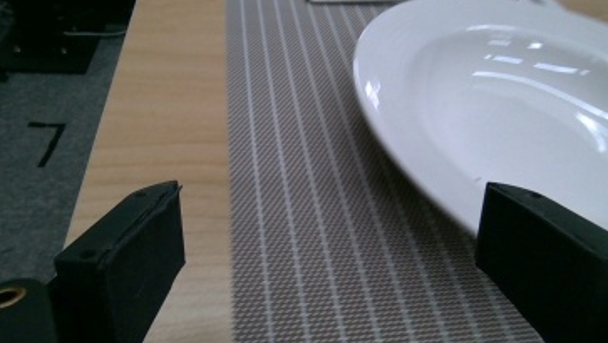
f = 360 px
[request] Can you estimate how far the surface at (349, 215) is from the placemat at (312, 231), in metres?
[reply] Somewhere around 0.020 metres.
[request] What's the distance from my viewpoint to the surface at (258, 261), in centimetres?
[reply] I'd say 14.5 centimetres.
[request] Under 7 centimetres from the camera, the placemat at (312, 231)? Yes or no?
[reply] No.
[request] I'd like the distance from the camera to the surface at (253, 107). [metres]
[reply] Roughly 0.203 metres from the viewpoint.
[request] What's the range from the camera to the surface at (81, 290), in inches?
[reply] 2.4 inches from the camera.
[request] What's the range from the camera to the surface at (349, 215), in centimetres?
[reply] Roughly 16.5 centimetres from the viewpoint.
